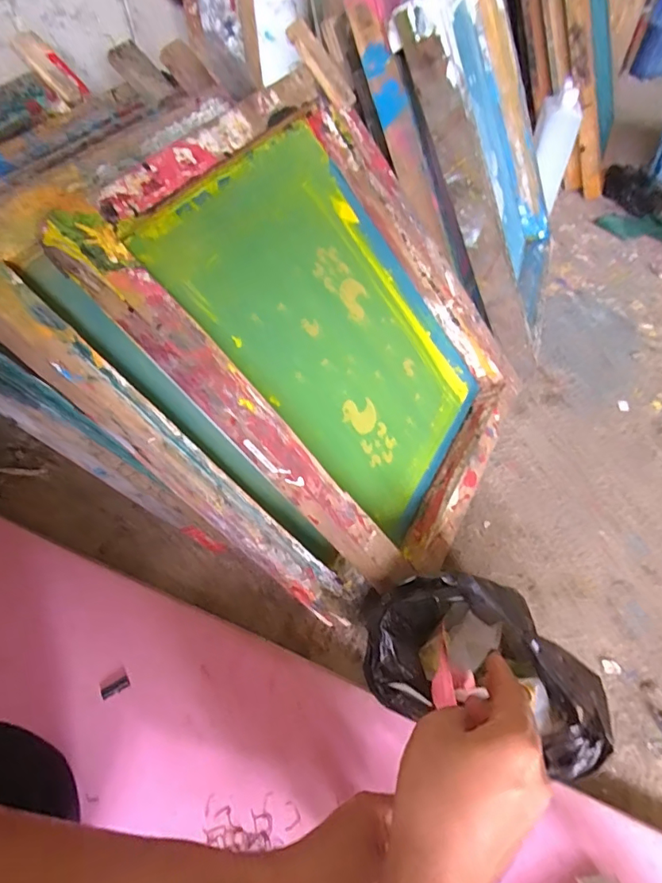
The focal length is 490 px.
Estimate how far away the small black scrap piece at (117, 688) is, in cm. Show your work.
Edges: (100, 695), (129, 679)
True span ≈ 3.2 cm
Span in pixels = √((129 - 100)² + (695 - 679)²) = 33 px
Depth = focal length × true span / span in pixels = 490 × 3.2 / 33 = 47.5 cm
